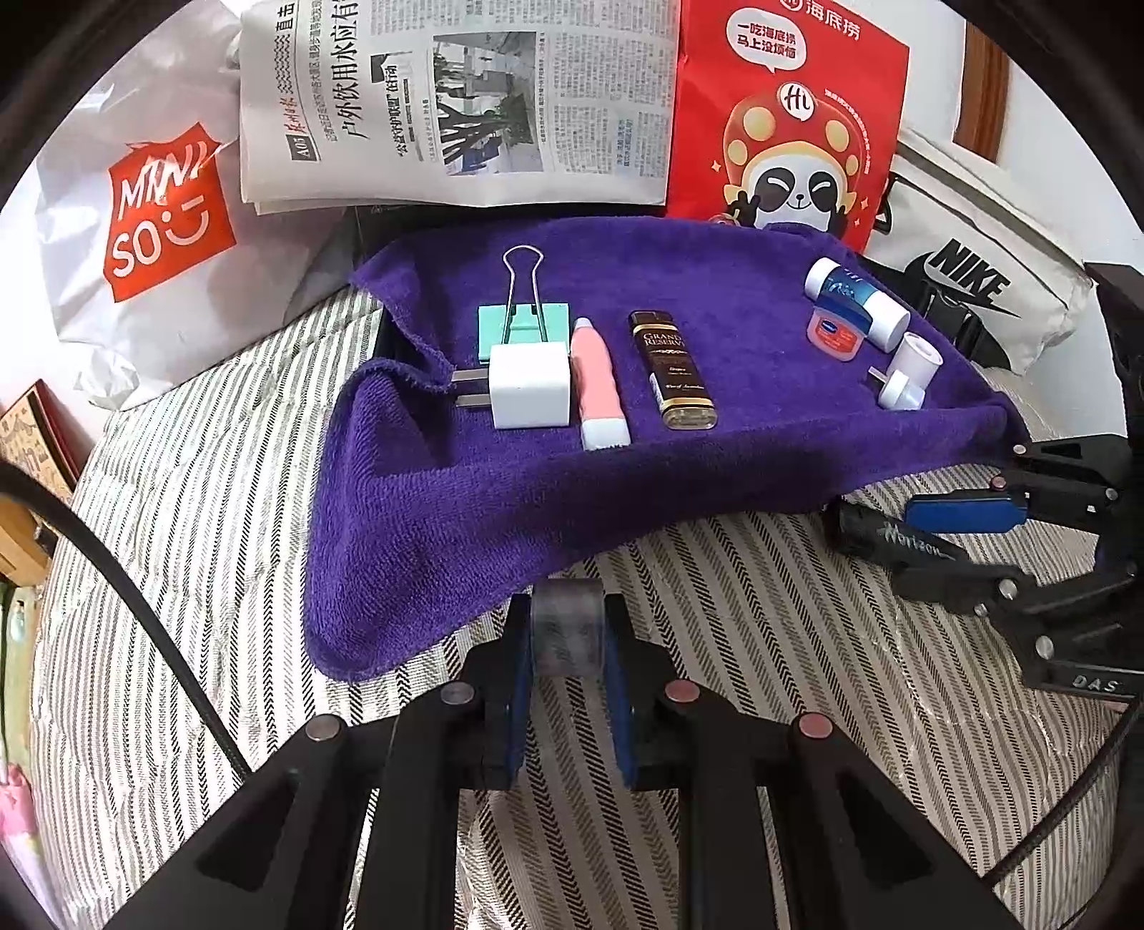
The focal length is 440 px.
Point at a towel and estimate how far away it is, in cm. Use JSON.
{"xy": [501, 516], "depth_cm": 11.1}
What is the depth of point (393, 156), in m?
0.156
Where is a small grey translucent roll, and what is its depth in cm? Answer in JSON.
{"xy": [569, 637], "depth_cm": 11.1}
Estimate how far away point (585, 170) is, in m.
0.216
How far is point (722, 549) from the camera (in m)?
0.140
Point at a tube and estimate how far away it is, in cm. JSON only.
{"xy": [869, 534], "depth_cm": 13.0}
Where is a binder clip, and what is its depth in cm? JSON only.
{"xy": [526, 315], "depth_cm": 18.3}
